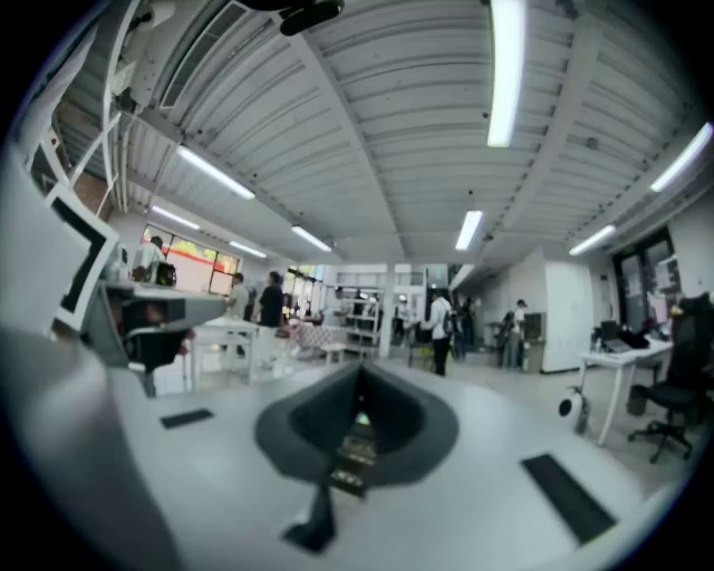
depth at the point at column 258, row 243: 191.4 in
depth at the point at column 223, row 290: 217.4 in
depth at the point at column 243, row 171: 79.4 in
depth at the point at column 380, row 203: 93.0 in
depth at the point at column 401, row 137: 58.1 in
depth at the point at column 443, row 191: 85.5 in
